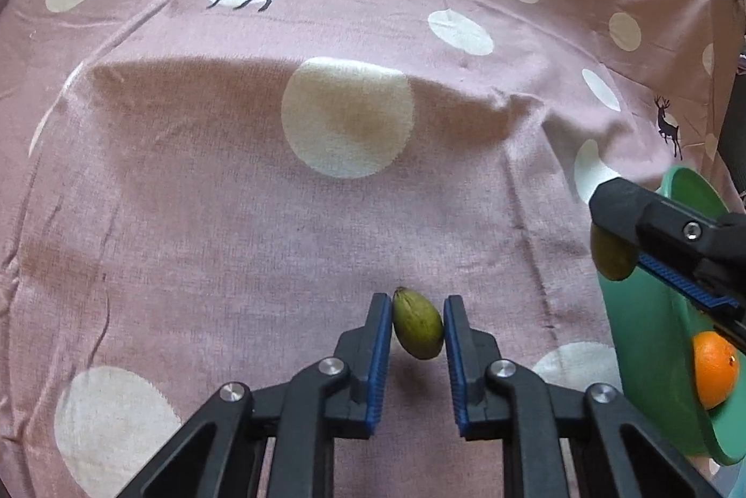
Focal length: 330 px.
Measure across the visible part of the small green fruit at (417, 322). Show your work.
Real span ~ 2.5 cm
Endpoints: (417, 292), (417, 359)
Span in pixels = 359 - 292 = 67 px
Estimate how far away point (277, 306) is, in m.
0.120
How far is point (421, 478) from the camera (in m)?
0.105
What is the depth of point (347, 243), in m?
0.142
